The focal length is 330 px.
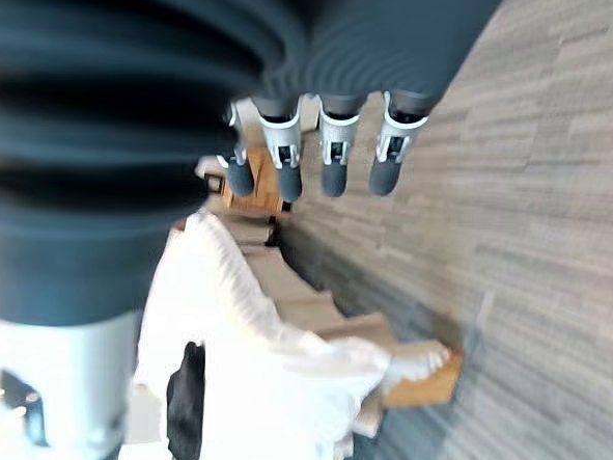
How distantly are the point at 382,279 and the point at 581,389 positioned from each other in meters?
0.58

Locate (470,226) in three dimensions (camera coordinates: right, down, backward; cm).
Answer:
(40.8, -0.7, -82.9)

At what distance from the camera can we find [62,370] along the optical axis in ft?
0.28

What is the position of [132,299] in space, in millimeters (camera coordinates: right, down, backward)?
(-49, 19, -90)

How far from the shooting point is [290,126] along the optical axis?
0.14 meters

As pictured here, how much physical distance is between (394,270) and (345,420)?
20.91 inches

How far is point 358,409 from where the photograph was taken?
0.63 m

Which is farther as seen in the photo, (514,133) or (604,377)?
(514,133)

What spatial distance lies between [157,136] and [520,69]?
95.8 centimetres

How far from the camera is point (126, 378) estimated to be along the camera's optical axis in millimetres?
107

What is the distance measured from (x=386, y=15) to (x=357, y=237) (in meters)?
1.23

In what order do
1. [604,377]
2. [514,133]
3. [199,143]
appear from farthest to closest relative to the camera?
[514,133]
[604,377]
[199,143]

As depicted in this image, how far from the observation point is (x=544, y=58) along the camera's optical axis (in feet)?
2.42

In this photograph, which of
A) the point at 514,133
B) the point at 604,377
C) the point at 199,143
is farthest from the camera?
the point at 514,133

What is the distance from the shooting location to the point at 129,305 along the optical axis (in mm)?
92

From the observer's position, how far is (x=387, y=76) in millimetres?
81

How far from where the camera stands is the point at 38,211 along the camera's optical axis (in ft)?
0.18

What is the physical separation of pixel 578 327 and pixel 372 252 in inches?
24.76

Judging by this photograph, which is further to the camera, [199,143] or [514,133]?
[514,133]

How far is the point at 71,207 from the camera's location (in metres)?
0.06

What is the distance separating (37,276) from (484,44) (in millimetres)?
1079

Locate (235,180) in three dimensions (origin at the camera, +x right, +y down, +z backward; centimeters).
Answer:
(-3.7, -2.6, -17.3)

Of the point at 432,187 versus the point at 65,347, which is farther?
the point at 432,187
